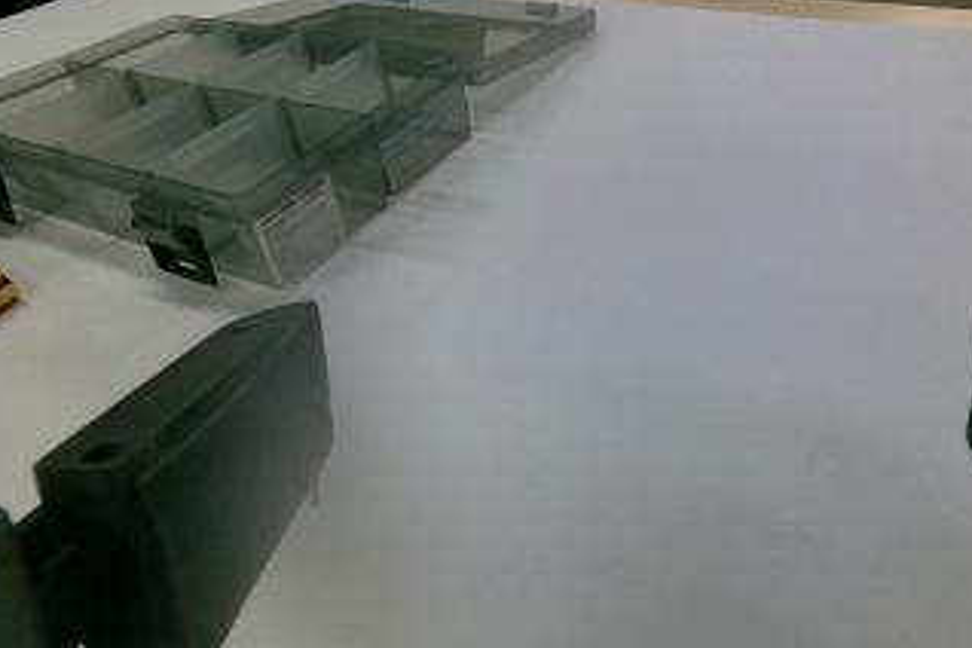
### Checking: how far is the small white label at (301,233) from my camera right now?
It's roughly 23.1 centimeters from the lens.

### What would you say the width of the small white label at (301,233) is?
Roughly 3.2 centimeters.

